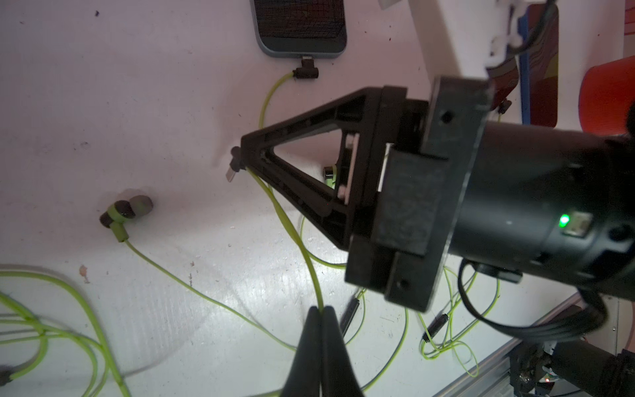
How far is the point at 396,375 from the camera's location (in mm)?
236

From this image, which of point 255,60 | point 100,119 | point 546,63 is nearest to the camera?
point 100,119

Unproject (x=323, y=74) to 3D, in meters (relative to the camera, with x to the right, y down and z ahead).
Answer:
(0.004, -0.092, 0.180)

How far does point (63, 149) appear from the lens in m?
0.12

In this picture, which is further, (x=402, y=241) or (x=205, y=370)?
(x=205, y=370)

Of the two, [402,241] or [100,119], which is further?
[100,119]

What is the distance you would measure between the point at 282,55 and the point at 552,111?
1.242ft

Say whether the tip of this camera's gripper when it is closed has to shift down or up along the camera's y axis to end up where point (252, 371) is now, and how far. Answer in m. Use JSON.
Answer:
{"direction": "down", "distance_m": 0.079}

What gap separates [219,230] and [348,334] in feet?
0.48

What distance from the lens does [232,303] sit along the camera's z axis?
0.541ft

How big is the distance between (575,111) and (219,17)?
0.51 m

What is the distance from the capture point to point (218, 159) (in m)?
0.15

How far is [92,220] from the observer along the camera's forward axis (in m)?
0.13

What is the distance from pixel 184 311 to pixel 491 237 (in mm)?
180

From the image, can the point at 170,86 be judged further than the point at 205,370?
No

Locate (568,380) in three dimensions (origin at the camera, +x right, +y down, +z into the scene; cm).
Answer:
(36.4, 25.2, 32.2)

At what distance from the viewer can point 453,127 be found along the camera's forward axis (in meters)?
0.06

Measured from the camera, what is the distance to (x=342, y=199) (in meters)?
0.10

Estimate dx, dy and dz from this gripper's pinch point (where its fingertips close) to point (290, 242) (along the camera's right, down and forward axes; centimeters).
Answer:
(-2.2, -1.5, 8.4)

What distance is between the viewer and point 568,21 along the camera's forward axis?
31.8cm

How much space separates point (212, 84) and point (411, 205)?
0.15 meters

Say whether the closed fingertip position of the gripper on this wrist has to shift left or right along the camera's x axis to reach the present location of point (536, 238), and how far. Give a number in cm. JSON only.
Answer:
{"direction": "right", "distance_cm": 7.2}

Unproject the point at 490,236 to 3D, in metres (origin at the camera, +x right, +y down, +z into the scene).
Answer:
(0.060, 0.013, 0.077)

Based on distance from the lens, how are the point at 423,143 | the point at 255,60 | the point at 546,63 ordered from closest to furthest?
the point at 423,143 < the point at 255,60 < the point at 546,63

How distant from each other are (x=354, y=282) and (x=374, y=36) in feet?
0.66

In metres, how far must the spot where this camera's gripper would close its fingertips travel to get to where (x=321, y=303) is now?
0.02

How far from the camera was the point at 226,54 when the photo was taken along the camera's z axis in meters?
0.15
